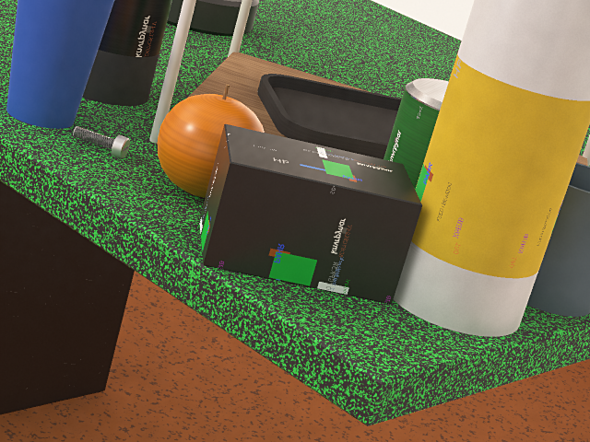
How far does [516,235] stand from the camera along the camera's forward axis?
35.37 inches

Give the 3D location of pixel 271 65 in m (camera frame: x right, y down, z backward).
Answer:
(-0.021, -0.138, -1.345)

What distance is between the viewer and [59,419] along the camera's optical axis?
102.32 inches

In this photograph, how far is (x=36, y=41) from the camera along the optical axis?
3.413 ft

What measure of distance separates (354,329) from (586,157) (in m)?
0.520

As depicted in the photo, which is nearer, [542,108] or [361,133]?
[542,108]

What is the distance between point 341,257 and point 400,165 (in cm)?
8.9

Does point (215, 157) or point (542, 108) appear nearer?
point (542, 108)

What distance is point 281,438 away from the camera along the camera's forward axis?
2744 millimetres

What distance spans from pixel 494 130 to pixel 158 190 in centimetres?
24.8

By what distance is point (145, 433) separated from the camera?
103.63 inches

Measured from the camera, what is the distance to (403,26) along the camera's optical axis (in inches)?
67.53

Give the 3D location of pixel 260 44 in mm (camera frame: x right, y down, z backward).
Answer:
(-33, -170, -1458)

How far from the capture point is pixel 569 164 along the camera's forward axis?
2.947 ft

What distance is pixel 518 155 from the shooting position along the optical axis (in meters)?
0.878

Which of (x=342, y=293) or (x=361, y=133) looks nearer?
(x=342, y=293)

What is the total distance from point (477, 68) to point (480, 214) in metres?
0.086
